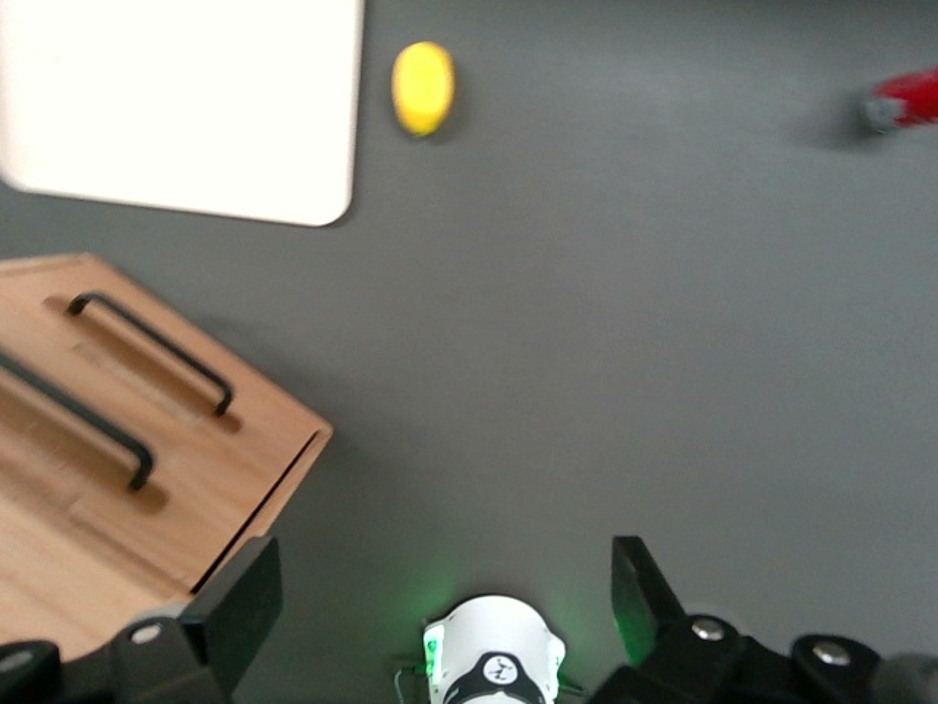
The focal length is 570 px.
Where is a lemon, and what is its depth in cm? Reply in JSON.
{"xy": [424, 88], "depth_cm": 54.7}
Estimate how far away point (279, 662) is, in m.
0.79
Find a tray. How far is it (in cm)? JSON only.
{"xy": [191, 103], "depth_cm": 59.0}
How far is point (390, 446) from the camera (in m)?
0.69
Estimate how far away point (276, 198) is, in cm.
61.4
